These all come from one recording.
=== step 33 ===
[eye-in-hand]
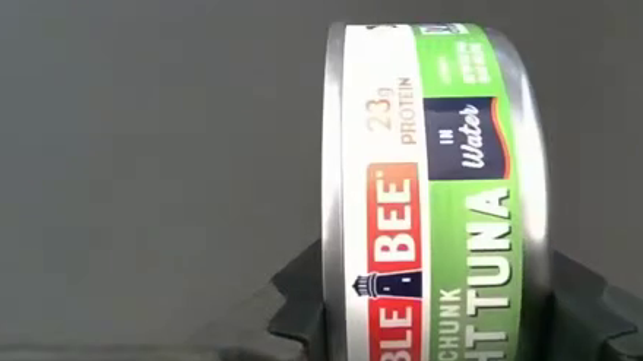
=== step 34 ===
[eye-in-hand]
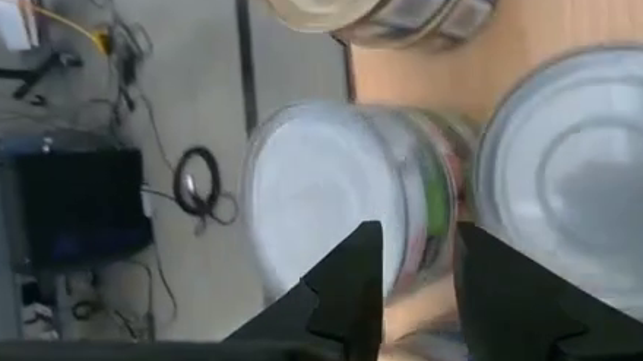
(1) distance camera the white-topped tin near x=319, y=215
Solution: 180 mm
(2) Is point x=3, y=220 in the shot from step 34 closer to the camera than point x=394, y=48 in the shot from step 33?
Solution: no
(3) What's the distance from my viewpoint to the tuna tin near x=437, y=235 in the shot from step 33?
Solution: 68 mm
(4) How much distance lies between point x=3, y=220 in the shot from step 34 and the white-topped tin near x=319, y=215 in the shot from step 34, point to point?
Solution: 2187 mm
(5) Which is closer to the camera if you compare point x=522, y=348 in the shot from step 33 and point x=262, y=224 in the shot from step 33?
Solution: point x=522, y=348 in the shot from step 33
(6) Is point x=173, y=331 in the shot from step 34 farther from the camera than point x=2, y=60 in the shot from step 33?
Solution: yes
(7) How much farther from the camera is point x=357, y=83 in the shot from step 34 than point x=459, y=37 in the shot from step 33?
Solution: 198 mm
